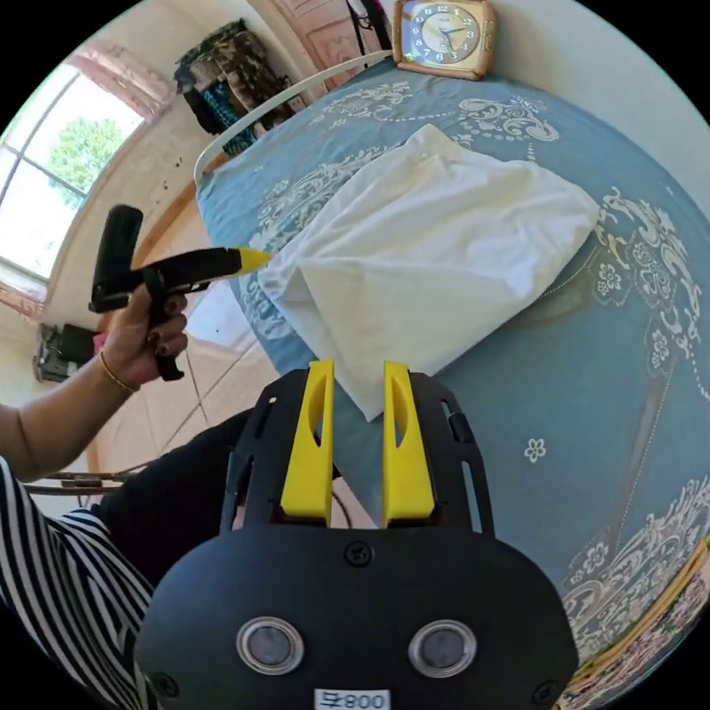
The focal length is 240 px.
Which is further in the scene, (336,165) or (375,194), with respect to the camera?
(336,165)

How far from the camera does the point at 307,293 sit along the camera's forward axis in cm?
31.4

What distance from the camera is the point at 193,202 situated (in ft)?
7.350

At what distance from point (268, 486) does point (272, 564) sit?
0.084 feet

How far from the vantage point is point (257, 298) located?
376 millimetres

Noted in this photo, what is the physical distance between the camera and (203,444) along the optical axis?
0.290 metres

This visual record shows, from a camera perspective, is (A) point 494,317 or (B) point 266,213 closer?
(A) point 494,317

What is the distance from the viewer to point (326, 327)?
0.293 metres

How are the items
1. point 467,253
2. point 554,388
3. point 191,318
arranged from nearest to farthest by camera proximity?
point 554,388, point 467,253, point 191,318

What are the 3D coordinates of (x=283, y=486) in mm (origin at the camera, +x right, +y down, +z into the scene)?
(-21, 39, 62)

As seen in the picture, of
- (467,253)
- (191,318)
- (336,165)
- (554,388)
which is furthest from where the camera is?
(191,318)

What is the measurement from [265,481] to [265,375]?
111.2 cm

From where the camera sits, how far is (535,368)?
0.224m

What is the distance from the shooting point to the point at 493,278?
0.813ft

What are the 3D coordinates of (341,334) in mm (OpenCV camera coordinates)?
(-16, -24, 280)

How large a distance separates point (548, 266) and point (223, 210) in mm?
722

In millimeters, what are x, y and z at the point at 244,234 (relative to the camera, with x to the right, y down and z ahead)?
(-238, -263, 450)

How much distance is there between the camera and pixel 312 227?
336 millimetres

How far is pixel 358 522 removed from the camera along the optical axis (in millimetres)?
787

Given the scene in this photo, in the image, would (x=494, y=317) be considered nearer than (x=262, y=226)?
Yes

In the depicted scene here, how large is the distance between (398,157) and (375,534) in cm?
47.8

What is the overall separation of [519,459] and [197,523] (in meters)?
0.404

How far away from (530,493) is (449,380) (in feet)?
0.523
